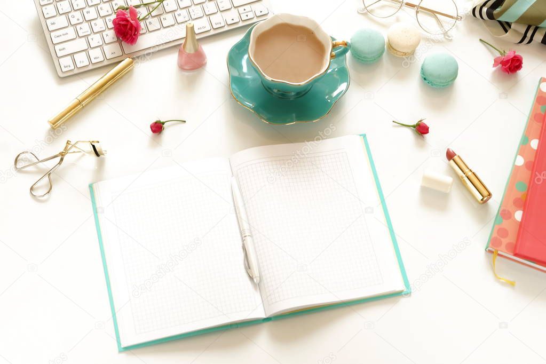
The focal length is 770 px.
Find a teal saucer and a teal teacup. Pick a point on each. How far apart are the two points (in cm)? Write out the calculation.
Teal saucer: pixel (279, 105), depth ≈ 85.2 cm
Teal teacup: pixel (310, 74), depth ≈ 83.1 cm
Difference in the image plane ≈ 4.6 cm
Depth difference = 85.2 − 83.1 = 2.1 cm
Total distance = √(difference in the image plane² + depth difference²) = √(4.6² + 2.1²) = 5.1 cm
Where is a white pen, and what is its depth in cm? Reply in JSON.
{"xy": [245, 234], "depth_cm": 81.3}
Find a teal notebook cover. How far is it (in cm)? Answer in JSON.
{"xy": [275, 317], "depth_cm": 80.3}
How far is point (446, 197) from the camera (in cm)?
85.4
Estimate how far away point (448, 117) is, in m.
0.882
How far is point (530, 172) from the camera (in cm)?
85.4
